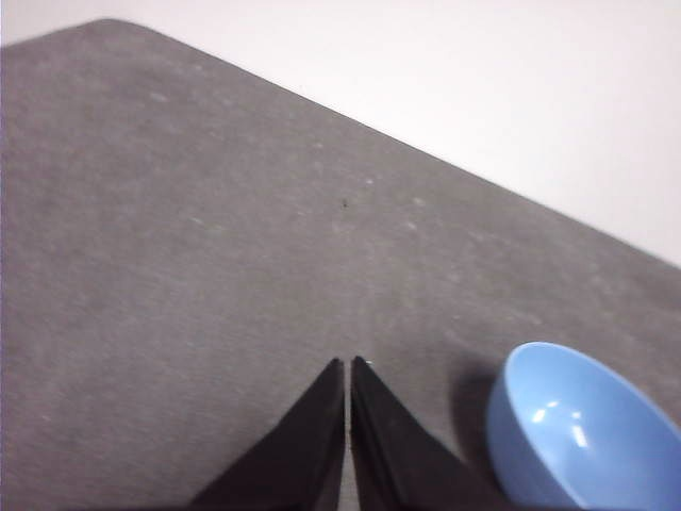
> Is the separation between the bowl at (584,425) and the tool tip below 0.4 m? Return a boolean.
true
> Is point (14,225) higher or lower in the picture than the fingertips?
higher
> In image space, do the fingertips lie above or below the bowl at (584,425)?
above
